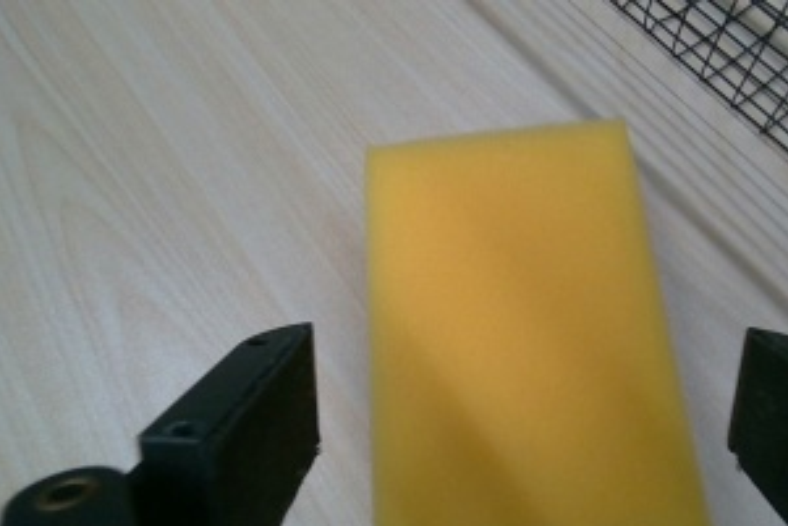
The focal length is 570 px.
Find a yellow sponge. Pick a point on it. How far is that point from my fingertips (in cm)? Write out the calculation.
Where the fingertips would meet: pixel (512, 346), depth ~ 11.2 cm
Yellow sponge: pixel (535, 477), depth ~ 12.1 cm
Forward = object depth - fingertip depth = 12.1 - 11.2 = 0.9 cm
Right of the fingertips ~ 0.6 cm
Down from the fingertips ~ 2.8 cm
Total distance = sqrt(forward**2 + right**2 + down**2) = sqrt(0.9**2 + 0.6**2 + 2.8**2) = 3.0 cm
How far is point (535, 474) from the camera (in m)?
0.121
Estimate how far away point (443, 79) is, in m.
0.191
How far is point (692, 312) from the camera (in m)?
0.160
